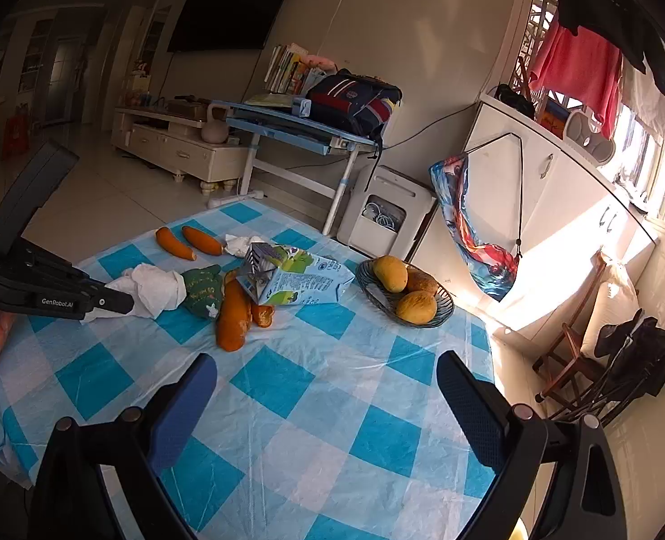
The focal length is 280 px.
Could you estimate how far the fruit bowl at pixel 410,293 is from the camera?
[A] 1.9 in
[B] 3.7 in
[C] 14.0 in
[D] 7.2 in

[C]

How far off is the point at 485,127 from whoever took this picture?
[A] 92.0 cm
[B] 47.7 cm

[A]

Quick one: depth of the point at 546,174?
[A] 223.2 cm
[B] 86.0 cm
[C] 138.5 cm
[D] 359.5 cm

[B]

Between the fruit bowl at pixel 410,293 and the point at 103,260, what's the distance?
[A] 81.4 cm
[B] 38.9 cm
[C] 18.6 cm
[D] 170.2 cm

[B]

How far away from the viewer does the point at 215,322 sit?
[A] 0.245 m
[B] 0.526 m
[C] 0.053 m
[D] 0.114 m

[A]

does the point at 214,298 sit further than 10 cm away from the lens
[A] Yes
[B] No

[A]

